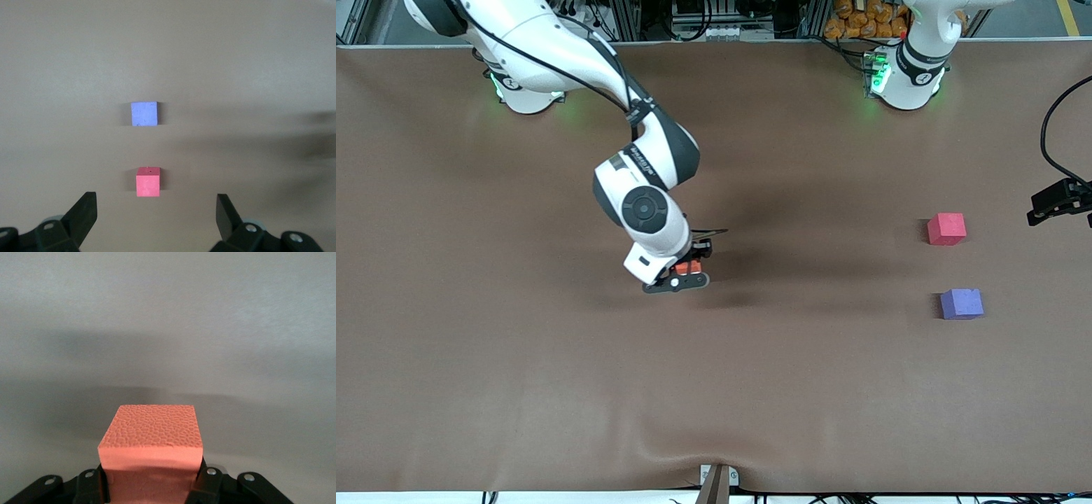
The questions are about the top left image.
* **the pinkish-red cube at x=148, y=181 depth from viewpoint:** 52.6 cm
* **the point at x=291, y=143 depth from viewpoint:** 58.4 cm
* **the point at x=119, y=91 depth value:** 54.4 cm
* **the point at x=185, y=82 depth estimate:** 54.6 cm
* **the point at x=324, y=132 depth (from camera):** 58.1 cm
